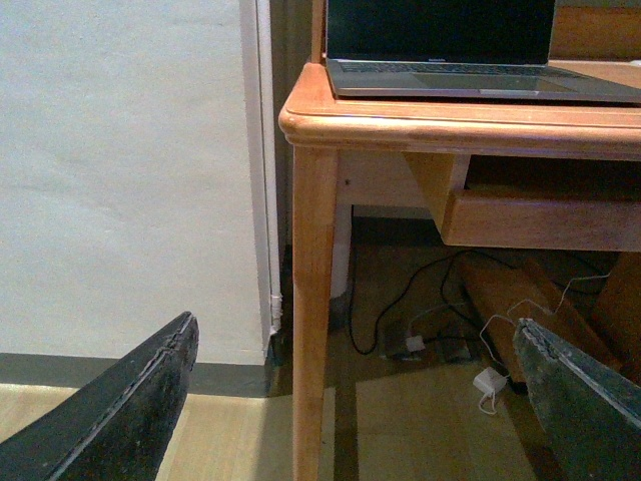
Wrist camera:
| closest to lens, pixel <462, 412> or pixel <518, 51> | pixel <518, 51> |
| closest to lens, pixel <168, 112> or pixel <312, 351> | pixel <312, 351> |
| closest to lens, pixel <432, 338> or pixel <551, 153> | pixel <551, 153> |
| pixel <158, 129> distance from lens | 631 millimeters |
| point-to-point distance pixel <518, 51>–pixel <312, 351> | 502 millimeters |
